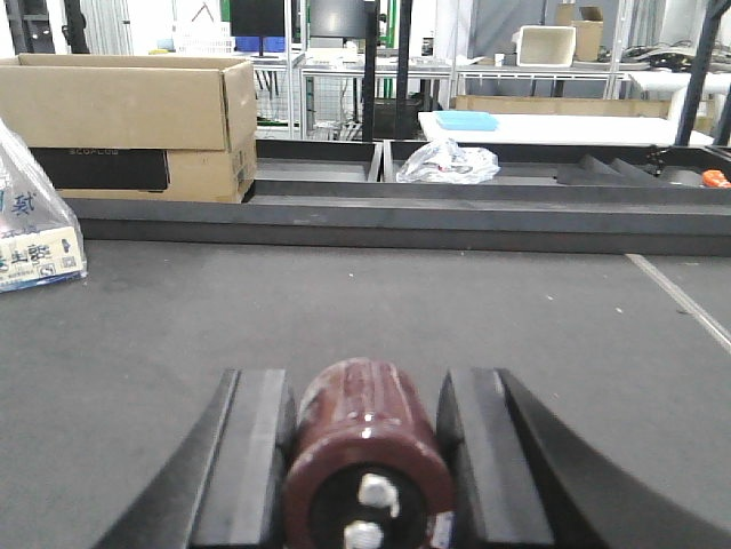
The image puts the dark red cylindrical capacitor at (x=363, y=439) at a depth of 89 millimeters.
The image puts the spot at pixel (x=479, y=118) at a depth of 2136 millimeters.
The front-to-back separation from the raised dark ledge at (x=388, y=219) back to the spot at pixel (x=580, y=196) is 195 millimeters.
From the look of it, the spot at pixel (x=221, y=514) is 76 millimeters from the camera.
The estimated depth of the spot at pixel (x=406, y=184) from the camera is 1172 millimeters.
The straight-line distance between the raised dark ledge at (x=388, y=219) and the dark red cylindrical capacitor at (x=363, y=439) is 868 millimeters.
